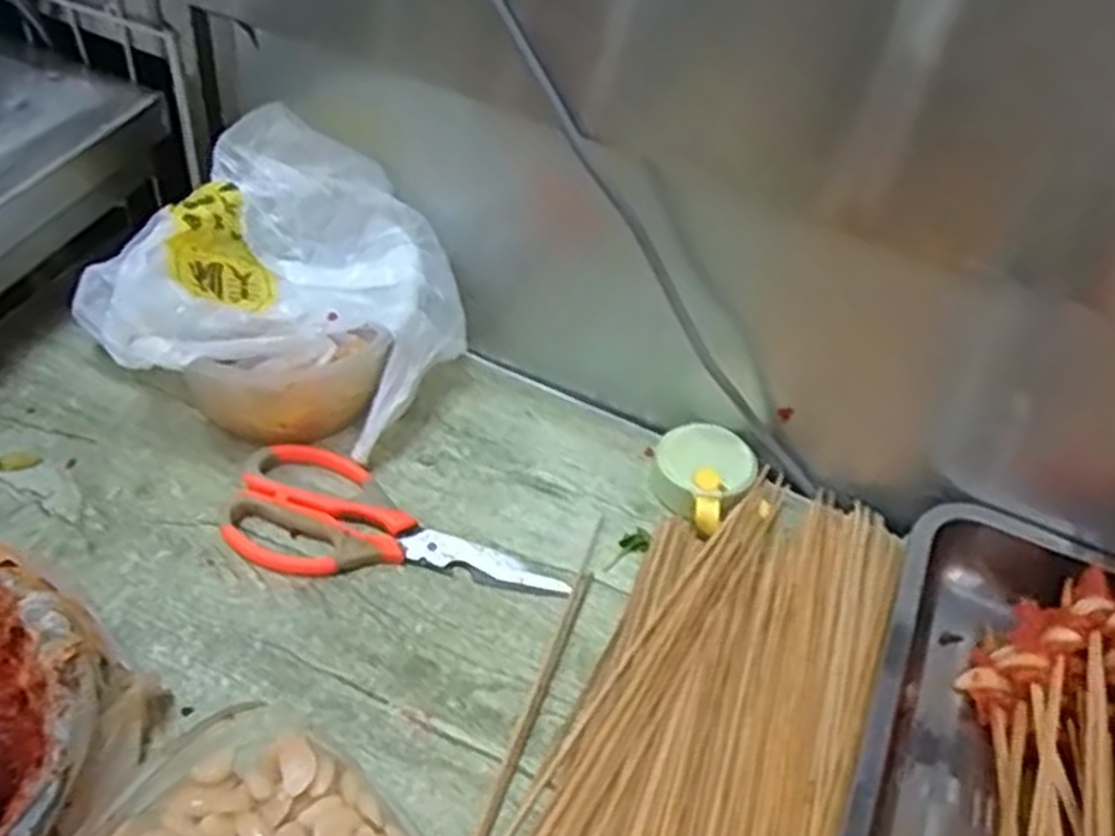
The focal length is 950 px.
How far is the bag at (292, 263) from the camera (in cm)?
59.2
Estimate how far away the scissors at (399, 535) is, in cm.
57.2
